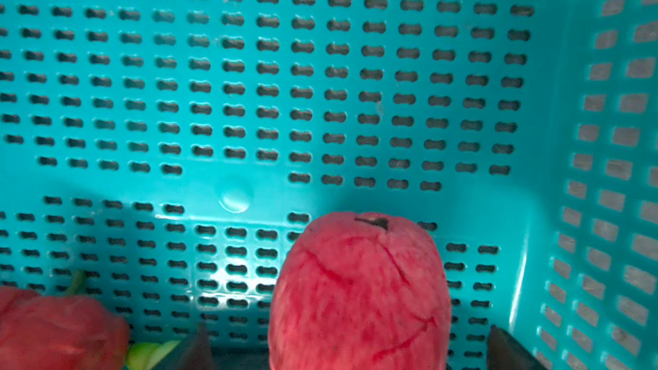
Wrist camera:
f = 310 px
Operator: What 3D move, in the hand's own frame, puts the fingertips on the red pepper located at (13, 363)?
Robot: The fingertips need to go 116mm to the left, 18mm down and 8mm forward.
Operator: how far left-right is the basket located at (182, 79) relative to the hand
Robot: 72mm to the left, more or less.
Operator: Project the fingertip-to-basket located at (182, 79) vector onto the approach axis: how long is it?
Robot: About 80mm, forward only.
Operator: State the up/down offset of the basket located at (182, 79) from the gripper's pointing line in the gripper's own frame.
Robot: 60mm up in the tool frame.
